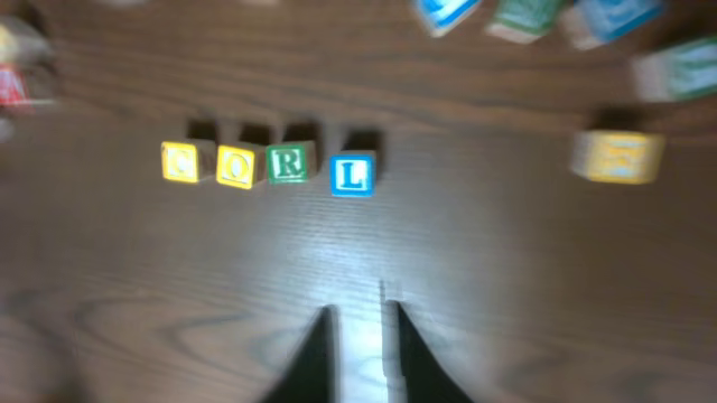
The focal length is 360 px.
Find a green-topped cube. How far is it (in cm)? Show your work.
Location: (289, 156)
Edge pixels: (290, 142), (293, 182)
Size in pixels = sqrt((293 - 290)^2 + (182 - 142)^2) = 40 px
True size: about 3.0 cm
Distance = focal length * true size / size in pixels = 360 * 3.0 / 40 = 27.0 cm
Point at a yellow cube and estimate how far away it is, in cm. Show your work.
Location: (240, 161)
Edge pixels: (240, 143), (240, 187)
Size in pixels = 187 - 143 = 44 px
True size: about 3.4 cm
Distance = focal length * true size / size in pixels = 360 * 3.4 / 44 = 27.8 cm
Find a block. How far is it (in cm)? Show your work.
Location: (616, 157)
Edge pixels: (574, 153), (658, 160)
Size in pixels = sqrt((658 - 574)^2 + (160 - 153)^2) = 84 px
True size: about 5.6 cm
Distance = focal length * true size / size in pixels = 360 * 5.6 / 84 = 24.0 cm
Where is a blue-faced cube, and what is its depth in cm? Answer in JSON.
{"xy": [598, 20], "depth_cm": 21.2}
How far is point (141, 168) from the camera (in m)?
0.33
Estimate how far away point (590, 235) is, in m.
0.27
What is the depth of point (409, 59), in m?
0.27
